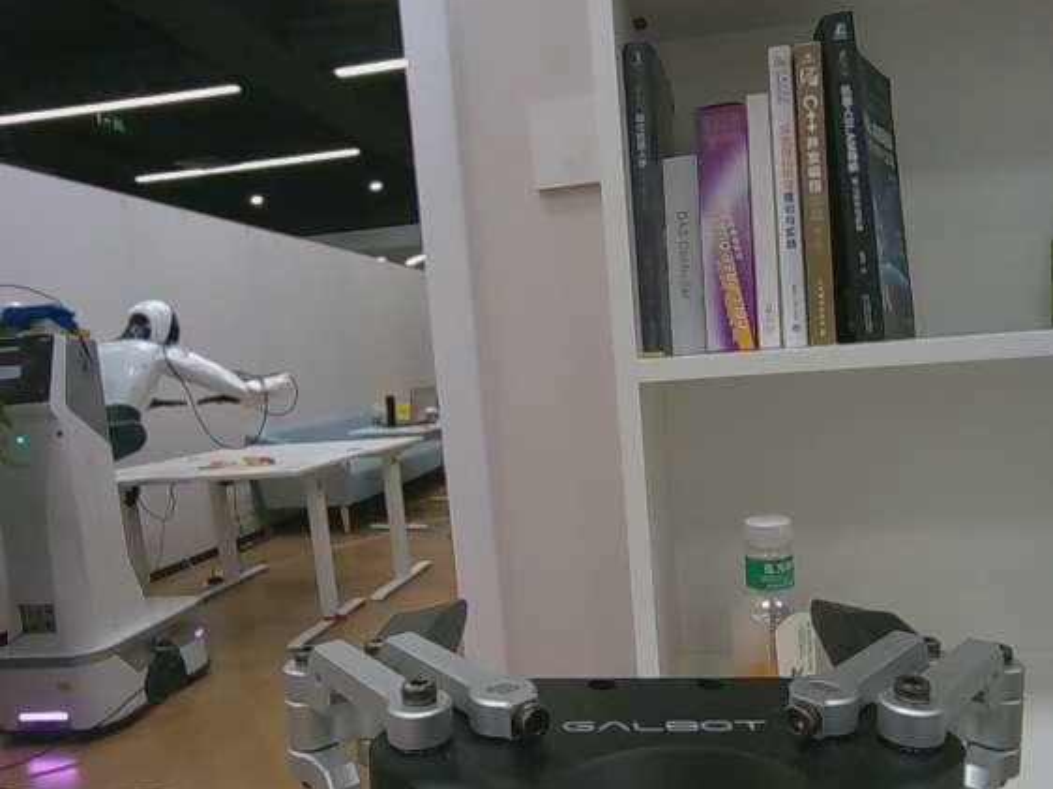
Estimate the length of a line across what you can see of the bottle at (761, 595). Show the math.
Physical size ~ 4.0 cm
Edge pixels: (744, 594), (792, 598)
Size in pixels = sqrt((792 - 744)**2 + (598 - 594)**2) = 48 px
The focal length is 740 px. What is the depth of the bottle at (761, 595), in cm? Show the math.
Distance from the camera = focal length * physical size / size in pixels = 740 * 4.0 / 48 = 61.7 cm
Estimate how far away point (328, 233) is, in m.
6.62
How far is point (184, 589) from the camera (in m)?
3.98
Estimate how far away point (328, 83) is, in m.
6.21
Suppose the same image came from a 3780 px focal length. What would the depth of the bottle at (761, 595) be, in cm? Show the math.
Distance from the camera = focal length * physical size / size in pixels = 3780 * 4.0 / 48 = 315.0 cm
